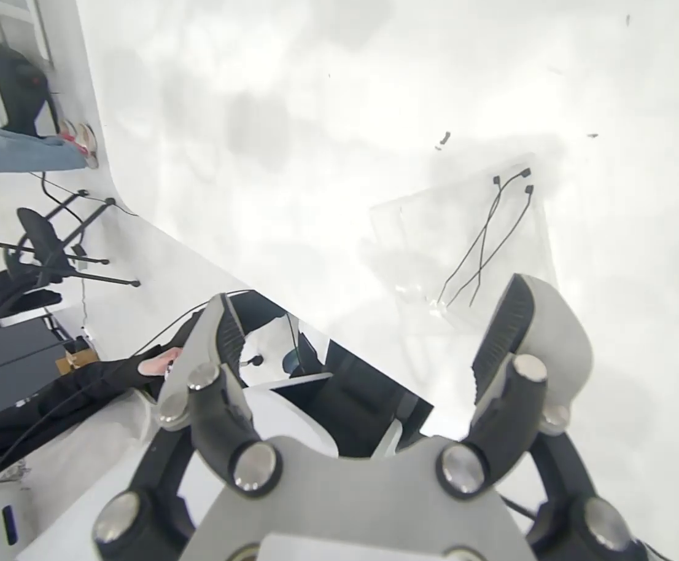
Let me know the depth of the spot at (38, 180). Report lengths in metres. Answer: 2.624 metres.
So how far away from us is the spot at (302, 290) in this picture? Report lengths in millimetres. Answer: 296 millimetres.
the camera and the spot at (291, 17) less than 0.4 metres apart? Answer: Yes.
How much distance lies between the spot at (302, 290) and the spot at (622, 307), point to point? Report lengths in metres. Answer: 0.253 metres.
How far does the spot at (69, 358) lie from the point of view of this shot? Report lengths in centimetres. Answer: 354.4 centimetres.
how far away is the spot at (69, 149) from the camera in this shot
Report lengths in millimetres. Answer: 1988 millimetres.
